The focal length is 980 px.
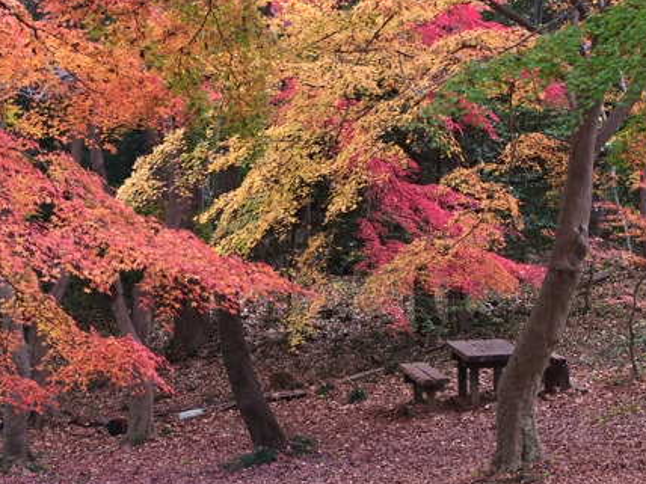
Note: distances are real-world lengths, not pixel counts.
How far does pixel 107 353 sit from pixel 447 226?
180 inches

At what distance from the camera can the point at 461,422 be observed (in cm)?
1304

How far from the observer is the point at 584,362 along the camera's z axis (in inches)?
606

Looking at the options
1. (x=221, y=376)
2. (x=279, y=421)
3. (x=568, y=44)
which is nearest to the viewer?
(x=568, y=44)

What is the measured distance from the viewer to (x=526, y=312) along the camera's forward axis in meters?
17.9

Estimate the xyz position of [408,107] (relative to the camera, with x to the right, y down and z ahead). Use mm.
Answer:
(836, -1326, 9565)

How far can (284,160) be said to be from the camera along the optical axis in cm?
1049

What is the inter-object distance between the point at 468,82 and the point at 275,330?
1386cm

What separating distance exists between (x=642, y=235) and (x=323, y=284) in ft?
20.8

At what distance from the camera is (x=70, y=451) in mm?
14936

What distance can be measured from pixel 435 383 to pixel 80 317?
10.1 m

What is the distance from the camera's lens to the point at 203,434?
1471cm

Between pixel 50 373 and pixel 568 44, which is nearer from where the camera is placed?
pixel 568 44

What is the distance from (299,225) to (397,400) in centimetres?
410

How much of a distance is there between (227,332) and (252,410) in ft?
3.67

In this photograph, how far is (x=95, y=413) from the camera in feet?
56.0

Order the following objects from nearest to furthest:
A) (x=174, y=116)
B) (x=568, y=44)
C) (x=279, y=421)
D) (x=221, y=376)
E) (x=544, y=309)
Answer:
(x=568, y=44)
(x=544, y=309)
(x=174, y=116)
(x=279, y=421)
(x=221, y=376)

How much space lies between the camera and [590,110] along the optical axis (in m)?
8.72

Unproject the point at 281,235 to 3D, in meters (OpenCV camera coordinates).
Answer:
(-0.60, -0.10, 14.08)

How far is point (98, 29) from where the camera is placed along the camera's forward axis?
286 inches

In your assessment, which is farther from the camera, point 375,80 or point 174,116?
point 174,116

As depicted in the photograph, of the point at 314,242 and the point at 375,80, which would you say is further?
the point at 314,242

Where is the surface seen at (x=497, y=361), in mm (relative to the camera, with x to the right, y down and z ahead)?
(2265, 1536, 13042)
